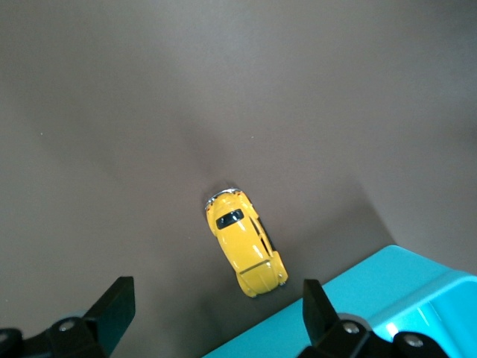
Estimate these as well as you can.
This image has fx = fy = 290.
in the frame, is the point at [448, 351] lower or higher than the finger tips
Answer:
lower
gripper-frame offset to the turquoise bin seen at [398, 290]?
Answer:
13.2 centimetres to the right, 3.0 centimetres down, 5.0 centimetres forward
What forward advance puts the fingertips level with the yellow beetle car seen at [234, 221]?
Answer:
9.9 centimetres
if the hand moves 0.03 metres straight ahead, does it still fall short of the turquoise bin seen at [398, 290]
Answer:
yep
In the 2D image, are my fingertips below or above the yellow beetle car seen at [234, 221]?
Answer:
below
